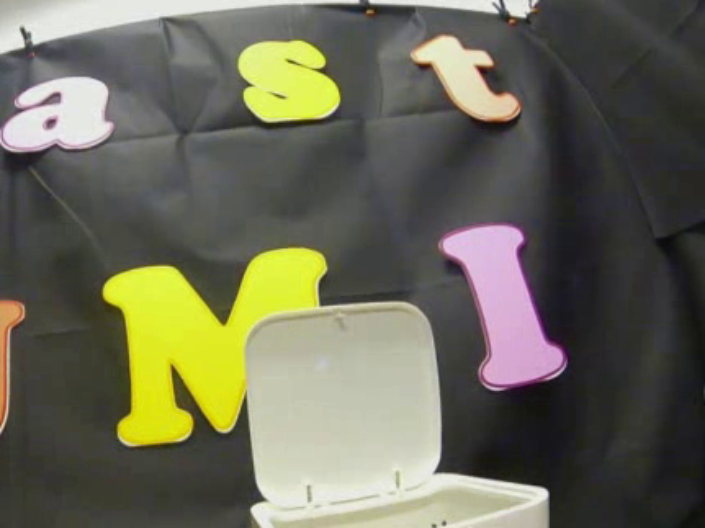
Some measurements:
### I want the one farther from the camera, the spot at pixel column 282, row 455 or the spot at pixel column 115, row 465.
The spot at pixel column 115, row 465 is further.

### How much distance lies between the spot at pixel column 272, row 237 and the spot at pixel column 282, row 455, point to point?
Approximately 492 mm.

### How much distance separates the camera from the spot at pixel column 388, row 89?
Roughly 1067 mm from the viewpoint.

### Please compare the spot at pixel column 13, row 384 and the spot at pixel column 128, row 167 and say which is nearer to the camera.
The spot at pixel column 13, row 384 is closer to the camera.

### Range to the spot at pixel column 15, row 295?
Somewhere near 687 mm.

